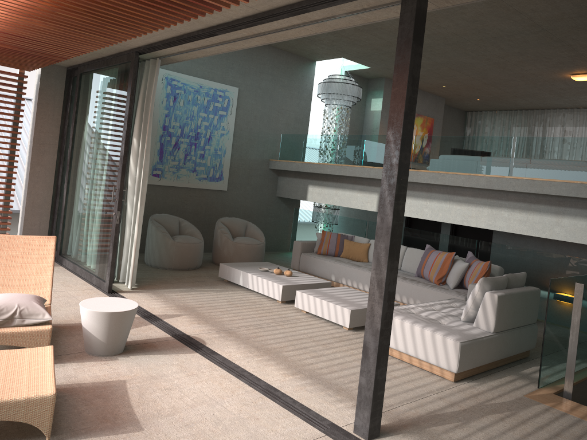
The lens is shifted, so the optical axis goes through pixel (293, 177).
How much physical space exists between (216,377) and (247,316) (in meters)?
1.73

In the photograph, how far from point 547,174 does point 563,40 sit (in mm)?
2770

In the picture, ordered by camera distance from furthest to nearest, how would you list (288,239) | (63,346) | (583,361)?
(288,239), (583,361), (63,346)

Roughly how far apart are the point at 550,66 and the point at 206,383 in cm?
889

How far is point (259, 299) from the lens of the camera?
6559 mm

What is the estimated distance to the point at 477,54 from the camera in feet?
31.0

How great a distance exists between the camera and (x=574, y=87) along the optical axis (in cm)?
1111

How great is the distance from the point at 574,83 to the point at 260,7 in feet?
30.2

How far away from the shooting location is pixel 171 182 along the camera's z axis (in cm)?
921

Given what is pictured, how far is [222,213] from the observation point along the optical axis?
1003cm

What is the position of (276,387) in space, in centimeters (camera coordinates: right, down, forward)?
(-13, 161, 389)

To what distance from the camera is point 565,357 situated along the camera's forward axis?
485 centimetres

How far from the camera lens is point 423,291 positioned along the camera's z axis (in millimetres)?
6620

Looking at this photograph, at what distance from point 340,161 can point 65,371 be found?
6.50 m

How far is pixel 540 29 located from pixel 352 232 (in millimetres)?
4751

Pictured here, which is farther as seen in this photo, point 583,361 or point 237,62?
point 237,62

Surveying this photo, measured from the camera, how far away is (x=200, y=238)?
835cm

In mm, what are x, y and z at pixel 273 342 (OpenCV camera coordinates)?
(-192, 1606, 4917)

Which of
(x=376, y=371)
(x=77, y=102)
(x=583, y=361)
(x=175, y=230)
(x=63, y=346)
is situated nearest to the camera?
(x=376, y=371)

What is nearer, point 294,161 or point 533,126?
point 294,161

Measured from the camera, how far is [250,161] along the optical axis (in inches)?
409

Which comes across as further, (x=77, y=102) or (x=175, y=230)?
(x=175, y=230)

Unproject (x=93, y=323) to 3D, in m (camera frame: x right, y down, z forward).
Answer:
(-1.62, 1.18, 4.09)
